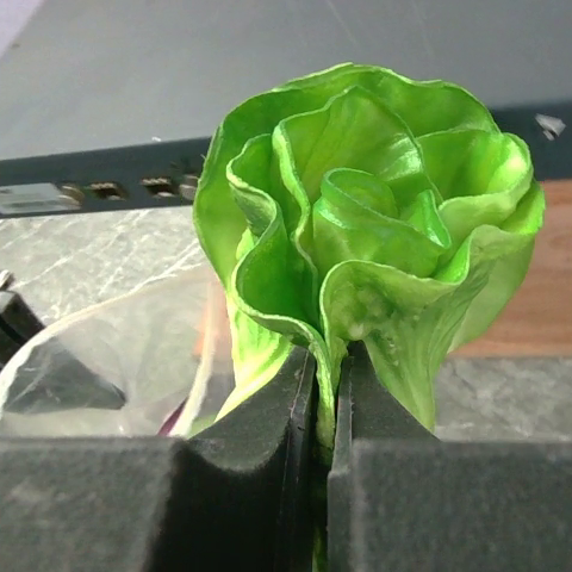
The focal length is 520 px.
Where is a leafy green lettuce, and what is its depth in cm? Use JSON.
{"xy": [405, 190], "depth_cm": 13.2}
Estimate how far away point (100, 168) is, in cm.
23.5
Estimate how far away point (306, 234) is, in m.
0.114
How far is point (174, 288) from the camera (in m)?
0.284
